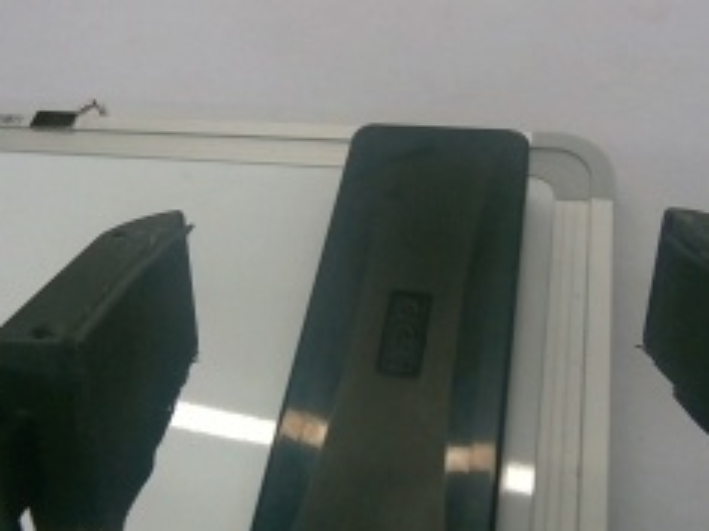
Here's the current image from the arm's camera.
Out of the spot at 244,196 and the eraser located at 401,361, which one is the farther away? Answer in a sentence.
The spot at 244,196 lies farther out.
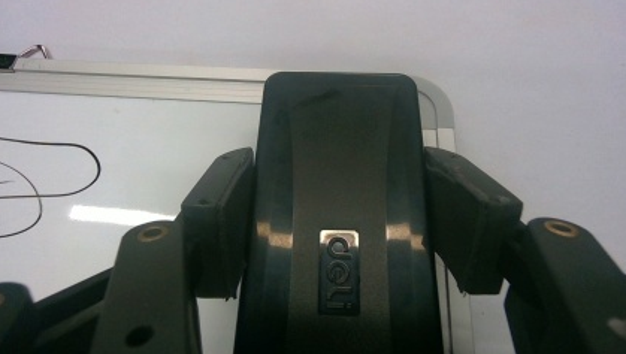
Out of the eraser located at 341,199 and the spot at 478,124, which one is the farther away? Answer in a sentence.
The spot at 478,124 lies farther out.
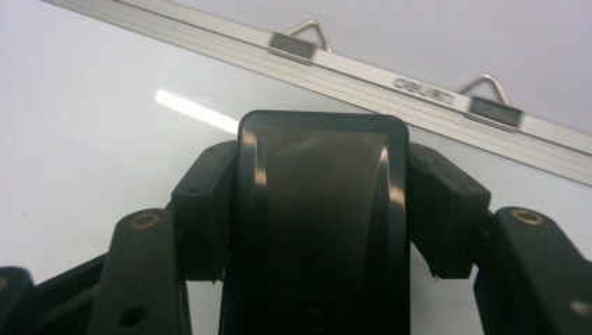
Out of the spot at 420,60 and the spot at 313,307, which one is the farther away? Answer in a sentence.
The spot at 420,60 lies farther out.
